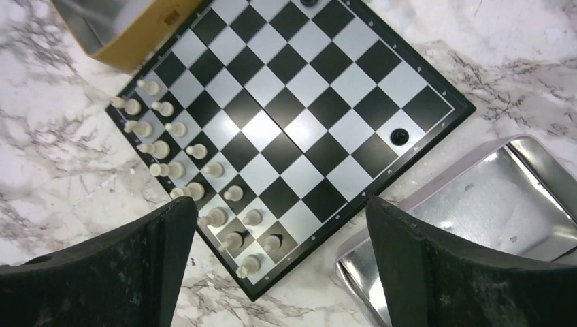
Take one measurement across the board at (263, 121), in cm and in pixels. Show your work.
Real size ≈ 24.7 cm
Endpoints: (195, 181), (380, 20)
Size in pixels = √((380 - 195)² + (181 - 20)²) = 245 px
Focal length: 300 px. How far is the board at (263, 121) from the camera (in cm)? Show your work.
Distance from the camera = focal length × real size / size in pixels = 300 × 24.7 / 245 = 30.2 cm
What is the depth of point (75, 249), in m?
0.082
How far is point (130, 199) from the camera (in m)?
0.356
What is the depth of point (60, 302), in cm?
6.2
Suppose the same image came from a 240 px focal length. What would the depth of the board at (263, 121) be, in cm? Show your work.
Distance from the camera = focal length × real size / size in pixels = 240 × 24.7 / 245 = 24.2 cm
